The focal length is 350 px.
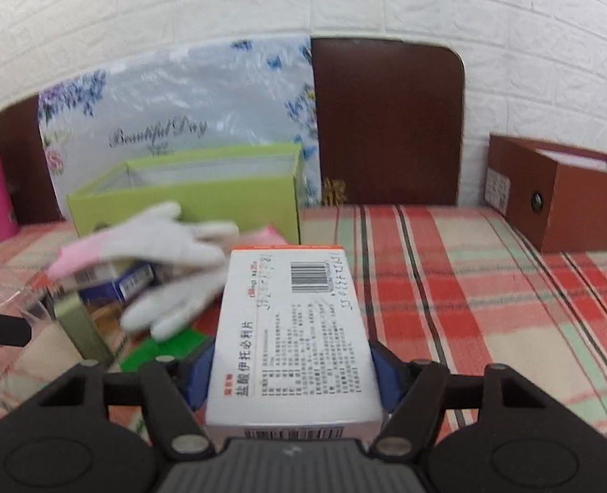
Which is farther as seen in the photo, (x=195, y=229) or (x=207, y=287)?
(x=195, y=229)

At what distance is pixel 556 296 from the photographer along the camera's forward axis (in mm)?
276

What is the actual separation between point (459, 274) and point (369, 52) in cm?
30.4

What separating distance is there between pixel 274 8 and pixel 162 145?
0.852 feet

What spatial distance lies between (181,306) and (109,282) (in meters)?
0.066

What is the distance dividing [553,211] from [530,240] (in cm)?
5.7

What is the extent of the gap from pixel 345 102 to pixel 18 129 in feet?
1.965

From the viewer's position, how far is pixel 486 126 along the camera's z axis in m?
0.452

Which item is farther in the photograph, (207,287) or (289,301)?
(207,287)

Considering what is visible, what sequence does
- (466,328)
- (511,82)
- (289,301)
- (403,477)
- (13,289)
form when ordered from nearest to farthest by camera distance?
(403,477)
(289,301)
(466,328)
(13,289)
(511,82)

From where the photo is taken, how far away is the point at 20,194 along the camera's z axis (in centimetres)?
52.9

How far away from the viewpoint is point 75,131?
46.3 centimetres

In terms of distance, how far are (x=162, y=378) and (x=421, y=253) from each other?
0.325 metres

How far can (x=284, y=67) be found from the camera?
0.421 meters

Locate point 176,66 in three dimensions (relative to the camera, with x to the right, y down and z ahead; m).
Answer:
(-0.177, -0.258, 0.422)

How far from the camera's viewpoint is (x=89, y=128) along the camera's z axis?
0.462 m

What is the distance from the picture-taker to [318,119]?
17.78 inches

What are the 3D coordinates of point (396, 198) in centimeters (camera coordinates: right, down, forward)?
(13.5, -7.0, 49.1)

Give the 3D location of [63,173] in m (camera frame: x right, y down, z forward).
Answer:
(-0.420, -0.135, 0.497)

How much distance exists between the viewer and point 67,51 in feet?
1.391

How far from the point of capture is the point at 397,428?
2.43 inches

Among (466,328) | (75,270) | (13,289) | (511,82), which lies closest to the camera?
(75,270)
